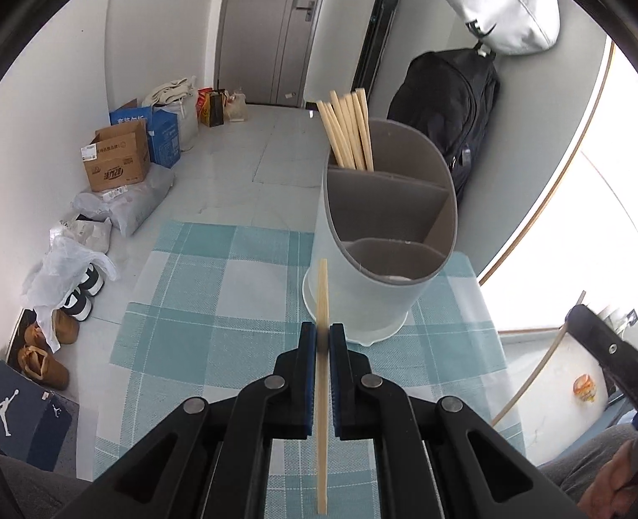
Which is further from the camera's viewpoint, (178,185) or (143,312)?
(178,185)

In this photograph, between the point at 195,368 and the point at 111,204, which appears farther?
the point at 111,204

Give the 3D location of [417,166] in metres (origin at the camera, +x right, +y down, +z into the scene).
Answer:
(0.086, -0.081, 0.204)

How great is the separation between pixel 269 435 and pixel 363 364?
0.135ft

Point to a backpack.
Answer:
(442, 108)

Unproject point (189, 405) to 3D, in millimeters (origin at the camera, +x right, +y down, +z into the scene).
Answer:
(-38, 43, 60)

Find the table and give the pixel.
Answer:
(204,301)

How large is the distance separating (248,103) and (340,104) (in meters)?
2.44

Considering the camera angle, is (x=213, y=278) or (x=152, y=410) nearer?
(x=152, y=410)

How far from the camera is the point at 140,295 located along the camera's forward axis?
0.738 ft

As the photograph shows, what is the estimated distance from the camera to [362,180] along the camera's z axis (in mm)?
184

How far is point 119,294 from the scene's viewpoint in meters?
0.63

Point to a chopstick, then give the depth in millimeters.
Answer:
(322, 301), 125 millimeters

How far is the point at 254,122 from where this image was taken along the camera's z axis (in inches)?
66.42

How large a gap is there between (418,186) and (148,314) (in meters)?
0.28

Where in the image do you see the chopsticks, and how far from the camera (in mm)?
(348, 129), 177 mm

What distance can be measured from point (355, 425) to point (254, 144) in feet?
5.24

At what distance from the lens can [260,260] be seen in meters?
0.29

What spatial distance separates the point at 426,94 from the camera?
369 mm

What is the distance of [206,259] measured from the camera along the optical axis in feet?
0.91

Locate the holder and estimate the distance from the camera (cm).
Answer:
[375, 276], 16.7 cm

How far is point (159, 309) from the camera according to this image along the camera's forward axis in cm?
22.2
